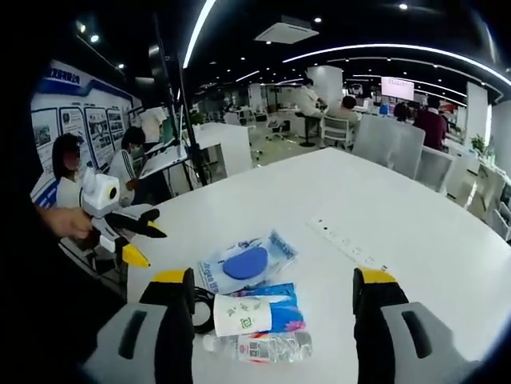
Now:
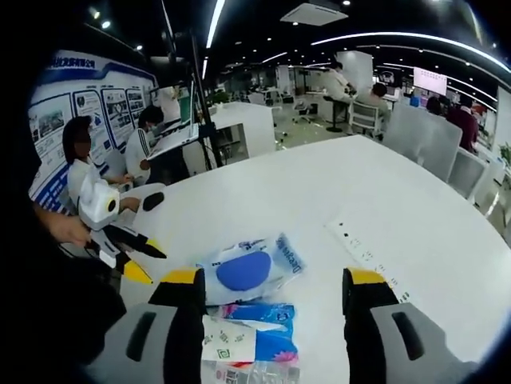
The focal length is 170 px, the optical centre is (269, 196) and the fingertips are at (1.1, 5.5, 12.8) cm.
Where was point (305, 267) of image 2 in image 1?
[297, 254]
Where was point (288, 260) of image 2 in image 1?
[282, 250]
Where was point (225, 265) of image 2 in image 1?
[229, 261]
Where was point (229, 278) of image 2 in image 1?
[234, 270]
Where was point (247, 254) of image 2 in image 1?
[246, 250]
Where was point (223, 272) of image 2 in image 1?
[228, 267]
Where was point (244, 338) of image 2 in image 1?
[261, 307]
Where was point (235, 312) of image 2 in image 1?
[246, 294]
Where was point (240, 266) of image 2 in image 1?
[242, 260]
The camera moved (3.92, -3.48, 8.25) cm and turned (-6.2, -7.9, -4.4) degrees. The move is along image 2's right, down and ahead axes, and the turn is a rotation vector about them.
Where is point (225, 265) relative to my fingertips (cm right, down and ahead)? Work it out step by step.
Match in image 1: (229, 261)
Lens distortion: small
Without the rotation = (229, 261) rotated by (6.2, 7.9, 4.4) degrees = (250, 237)
Shift in y = 237 - 265 = -28 px
Pixels from centre = 237 - 196 = 41 px
Depth = (focal length * move down - pixels from centre * move ahead) / shift = (170 * (-3.48) - 41 * 8.25) / (-28) = (-591.6 - 338.25) / (-28) = -929.85 / (-28) = 33.2 cm
Right of the camera ≈ -9.3 cm
Down from the camera ≈ 14.7 cm
From the fingertips = (right, down, depth) - fingertips = (-9.3, 14.7, 33.2) - (1.1, 5.5, 12.8) = (-10.4, 9.2, 20.4) cm
Between the fingers? no
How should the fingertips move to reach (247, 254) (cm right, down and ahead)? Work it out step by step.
Match in image 1: (246, 250)
Lens distortion: small
Without the rotation = (246, 250) rotated by (6.2, 7.9, 4.4) degrees = (267, 229)
Shift in y = 229 - 254 = -25 px
Pixels from centre = 229 - 196 = 33 px
Depth = (focal length * move down - pixels from centre * move ahead) / shift = (170 * (-3.48) - 33 * 8.25) / (-25) = (-591.6 - 272.25) / (-25) = -863.85 / (-25) = 34.6 cm
Right of the camera ≈ -4.7 cm
Down from the camera ≈ 12.3 cm
From the fingertips = (right, down, depth) - fingertips = (-4.7, 12.3, 34.6) - (1.1, 5.5, 12.8) = (-5.8, 6.8, 21.8) cm
Between the fingers? no
